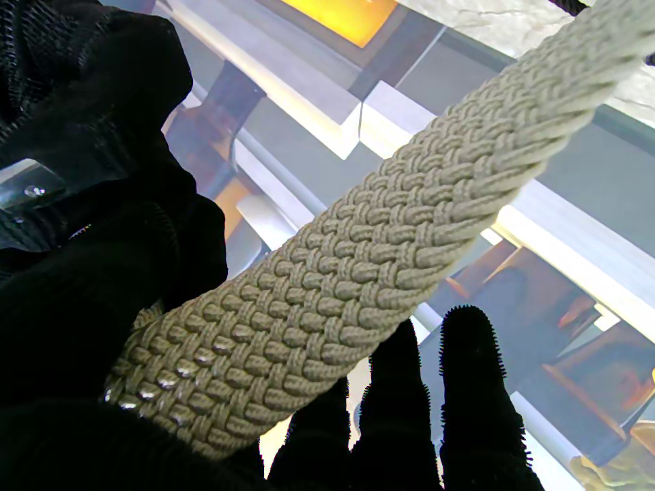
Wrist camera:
Is the distance from the camera to pixel <567, 221> greater than the distance to pixel <273, 247>? Yes or no?
No
Which of these two is further from the camera: pixel <454, 296>, pixel <322, 63>? Use a full sentence.
Seen from the camera, of pixel <454, 296> and pixel <322, 63> the further one is pixel <322, 63>.
Need depth of pixel <604, 411> from the camera. Round it. Use a full sentence.
The distance between the camera and pixel <604, 411> comes out to 0.31 metres.
In three-dimensional space, how far apart are pixel <306, 23> and pixel <273, 247>? Round it. Use a full sentence.
The distance from pixel <306, 23> to pixel <273, 247> is 0.31 metres.
Depth to pixel <280, 167>, please. Round it. Use a full sentence.
The distance between the lens and pixel <280, 167> is 0.51 metres.
What's the camera depth reading for pixel <306, 23>? Round it. Use a full sentence.
The distance between the camera and pixel <306, 23> comes out to 0.53 metres.
